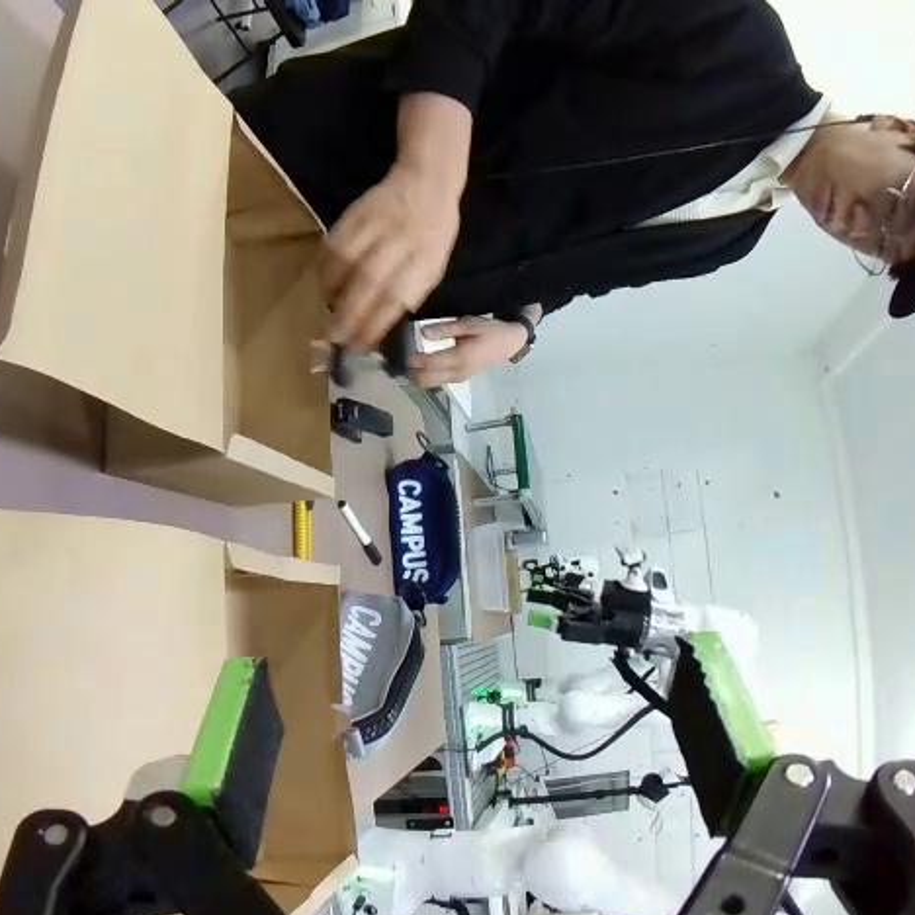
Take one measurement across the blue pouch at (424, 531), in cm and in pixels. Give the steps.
Actual span ≈ 21.1 cm
Opposite edges: (418, 459), (430, 603)
Span in the image = √((430 - 418)² + (603 - 459)²) = 144 px
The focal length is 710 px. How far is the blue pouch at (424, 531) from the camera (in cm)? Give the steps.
Distance from the camera = focal length × actual span / span in the image = 710 × 21.1 / 144 = 104.0 cm
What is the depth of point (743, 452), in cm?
362.1
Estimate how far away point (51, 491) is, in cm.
35.7
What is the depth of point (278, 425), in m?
0.572
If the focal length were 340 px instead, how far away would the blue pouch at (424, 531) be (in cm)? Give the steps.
Distance from the camera = focal length × actual span / span in the image = 340 × 21.1 / 144 = 49.8 cm
